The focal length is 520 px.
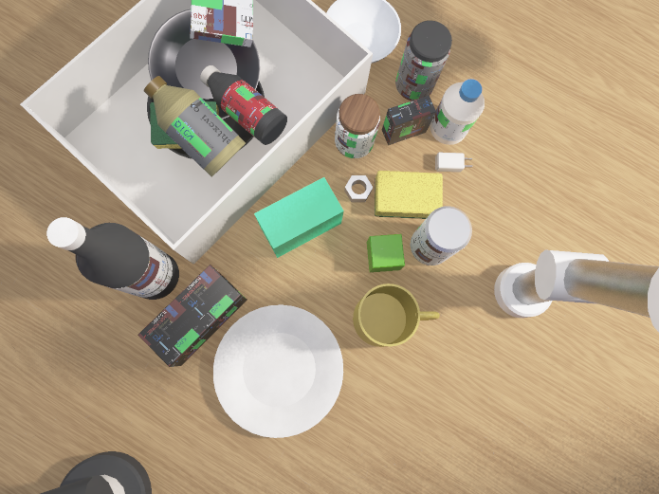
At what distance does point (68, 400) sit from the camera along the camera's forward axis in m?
0.778

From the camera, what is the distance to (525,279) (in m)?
0.746

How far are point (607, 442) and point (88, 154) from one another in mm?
924

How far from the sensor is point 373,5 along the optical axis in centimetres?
88.9

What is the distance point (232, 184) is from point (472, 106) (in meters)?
0.388

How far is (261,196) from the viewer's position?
845mm

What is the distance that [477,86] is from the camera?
29.52 inches

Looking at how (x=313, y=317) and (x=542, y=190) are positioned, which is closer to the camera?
(x=313, y=317)

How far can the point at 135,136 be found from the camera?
2.809ft

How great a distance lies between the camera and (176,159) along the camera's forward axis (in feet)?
2.790

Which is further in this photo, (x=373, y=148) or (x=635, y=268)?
(x=373, y=148)

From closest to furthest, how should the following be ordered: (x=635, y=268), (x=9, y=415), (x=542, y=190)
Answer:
1. (x=635, y=268)
2. (x=9, y=415)
3. (x=542, y=190)

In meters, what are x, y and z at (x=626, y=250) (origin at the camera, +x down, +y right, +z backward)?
(0.006, 0.485, -0.845)

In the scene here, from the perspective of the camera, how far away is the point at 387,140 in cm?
86.2

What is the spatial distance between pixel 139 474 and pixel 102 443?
0.080 meters

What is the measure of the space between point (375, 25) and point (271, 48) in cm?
18.2

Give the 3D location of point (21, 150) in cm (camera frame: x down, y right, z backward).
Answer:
(-15.4, -49.1, -84.9)
